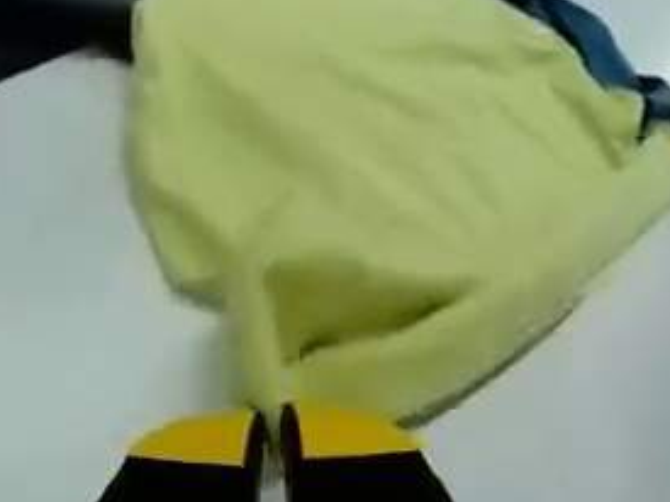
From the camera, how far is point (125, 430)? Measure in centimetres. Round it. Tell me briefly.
13 cm, roughly.
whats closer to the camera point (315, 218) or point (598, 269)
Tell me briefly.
Point (315, 218) is the nearer one.
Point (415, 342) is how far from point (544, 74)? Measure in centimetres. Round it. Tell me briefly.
About 26 cm.
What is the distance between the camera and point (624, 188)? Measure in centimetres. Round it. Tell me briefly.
It's roughly 26 cm from the lens.
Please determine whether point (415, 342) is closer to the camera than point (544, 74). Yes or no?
Yes
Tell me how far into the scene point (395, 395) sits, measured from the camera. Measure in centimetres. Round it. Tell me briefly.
I'd say 14 cm.
